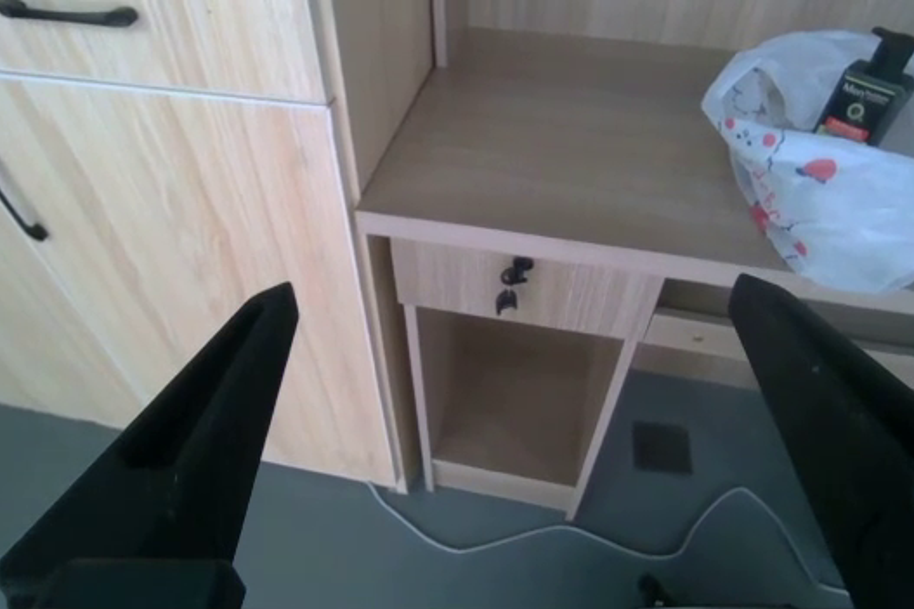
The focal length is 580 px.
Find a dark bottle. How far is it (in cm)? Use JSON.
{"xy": [876, 87], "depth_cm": 52.7}
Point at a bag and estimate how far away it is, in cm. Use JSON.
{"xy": [861, 207], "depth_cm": 45.1}
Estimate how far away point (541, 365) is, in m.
1.031
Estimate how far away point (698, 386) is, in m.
1.107
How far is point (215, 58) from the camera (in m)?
0.444
